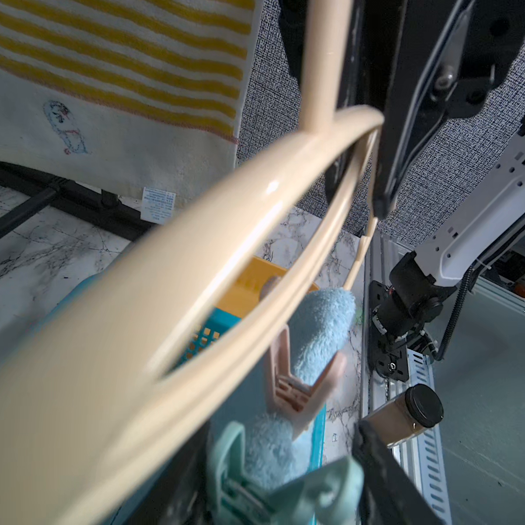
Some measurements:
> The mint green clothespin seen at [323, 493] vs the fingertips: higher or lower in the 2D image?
lower
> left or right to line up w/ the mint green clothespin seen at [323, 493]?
right
